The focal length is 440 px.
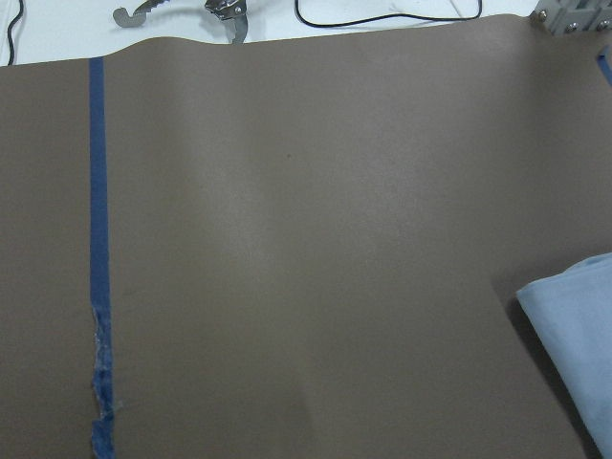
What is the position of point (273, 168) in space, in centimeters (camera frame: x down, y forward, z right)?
(-4.2, 29.3, -2.2)

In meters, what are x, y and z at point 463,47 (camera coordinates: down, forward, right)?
(-0.154, 0.369, 0.130)

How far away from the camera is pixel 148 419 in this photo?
21.3 centimetres

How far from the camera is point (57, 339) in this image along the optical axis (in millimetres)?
228

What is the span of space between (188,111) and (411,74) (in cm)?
17.4

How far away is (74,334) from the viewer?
0.754 feet

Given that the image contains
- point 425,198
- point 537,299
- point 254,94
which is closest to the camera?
point 537,299

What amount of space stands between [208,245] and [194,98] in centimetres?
12.0

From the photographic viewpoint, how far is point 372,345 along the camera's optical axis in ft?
0.785

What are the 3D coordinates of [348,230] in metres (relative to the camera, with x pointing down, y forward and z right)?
(-0.001, 0.274, 0.026)

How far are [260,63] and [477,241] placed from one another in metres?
0.206

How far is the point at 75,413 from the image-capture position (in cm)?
21.1

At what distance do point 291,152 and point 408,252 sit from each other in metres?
0.103

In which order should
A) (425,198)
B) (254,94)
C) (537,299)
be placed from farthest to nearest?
1. (254,94)
2. (425,198)
3. (537,299)

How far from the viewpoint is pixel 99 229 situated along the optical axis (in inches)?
10.27

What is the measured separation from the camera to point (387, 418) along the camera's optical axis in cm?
22.2

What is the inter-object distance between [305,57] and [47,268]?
235mm

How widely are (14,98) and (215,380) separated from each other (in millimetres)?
242

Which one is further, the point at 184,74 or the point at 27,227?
the point at 184,74

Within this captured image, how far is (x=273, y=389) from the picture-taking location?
0.736 ft

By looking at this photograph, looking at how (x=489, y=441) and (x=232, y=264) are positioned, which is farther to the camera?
(x=232, y=264)

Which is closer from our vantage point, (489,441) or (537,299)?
(489,441)

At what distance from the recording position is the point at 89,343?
0.228m
